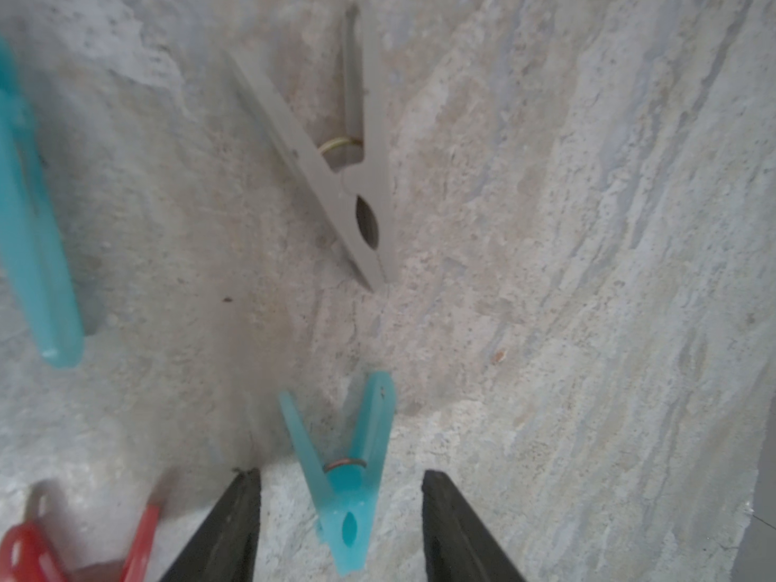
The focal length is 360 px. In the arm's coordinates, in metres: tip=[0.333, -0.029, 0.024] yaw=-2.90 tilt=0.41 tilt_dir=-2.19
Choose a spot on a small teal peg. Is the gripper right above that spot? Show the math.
Small teal peg: at (345, 518)
Where the gripper would land: (341, 484)
Error right in the picture: about 0.001 m
Error up in the picture: about -0.011 m
Picture right, in the arm's axes = (cos(yaw), sin(yaw)) = (cos(-2.90), sin(-2.90)) = (-0.971, -0.239)
Picture up, in the arm's axes = (-sin(yaw), cos(yaw)) = (0.239, -0.971)
Move = error right * picture right + error up * picture up = 0.001 * (-0.971, -0.239) + (-0.011) * (0.239, -0.971) = (-0.004, 0.010) m
Target = tip + move = (0.333, -0.029) + (-0.004, 0.010) = (0.329, -0.019) m
Distance to move = sqrt((-0.004)^2 + 0.010^2) = 0.011 m
Lined up (within 0.02 m)? 0.011 < 0.02, so yes
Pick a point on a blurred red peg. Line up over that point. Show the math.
Blurred red peg: at (29, 552)
Where the gripper would land: (341, 484)
Error right in the picture: about -0.073 m
Error up in the picture: about -0.005 m
Picture right, in the arm's axes = (cos(yaw), sin(yaw)) = (cos(-2.90), sin(-2.90)) = (-0.971, -0.239)
Picture up, in the arm's axes = (-sin(yaw), cos(yaw)) = (0.239, -0.971)
Move = error right * picture right + error up * picture up = -0.073 * (-0.971, -0.239) + (-0.005) * (0.239, -0.971) = (0.070, 0.022) m
Target = tip + move = (0.333, -0.029) + (0.070, 0.022) = (0.403, -0.007) m
Distance to move = sqrt(0.070^2 + 0.022^2) = 0.073 m
Lined up already (within 0.02 m)? 0.073 >= 0.02, so no
